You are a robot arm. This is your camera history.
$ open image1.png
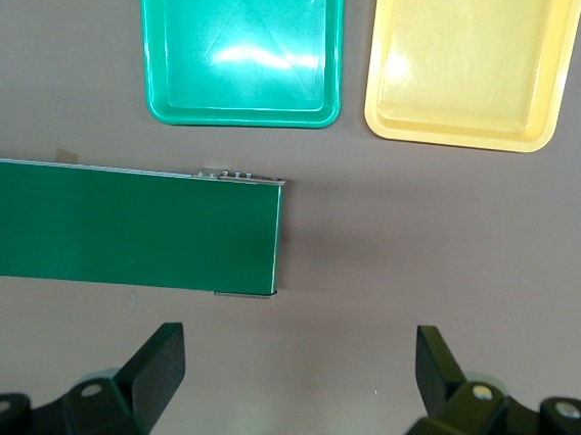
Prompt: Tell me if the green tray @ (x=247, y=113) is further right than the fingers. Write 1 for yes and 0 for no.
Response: 0

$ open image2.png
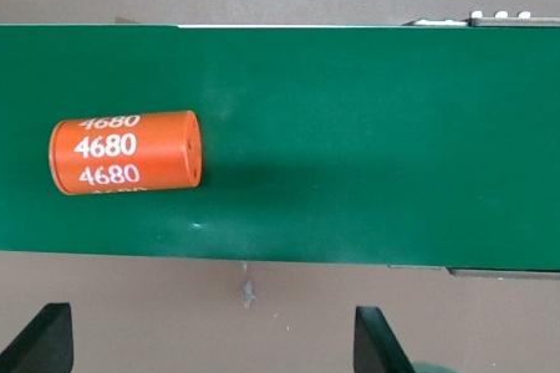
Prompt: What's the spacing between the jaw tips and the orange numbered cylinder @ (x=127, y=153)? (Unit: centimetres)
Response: 12.8

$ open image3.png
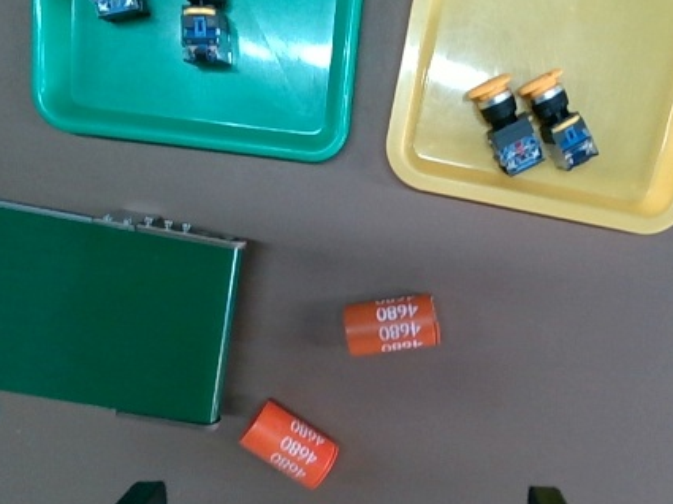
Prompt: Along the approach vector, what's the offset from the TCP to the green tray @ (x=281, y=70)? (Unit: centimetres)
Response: 37.3

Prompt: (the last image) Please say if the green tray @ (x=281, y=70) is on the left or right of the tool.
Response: left

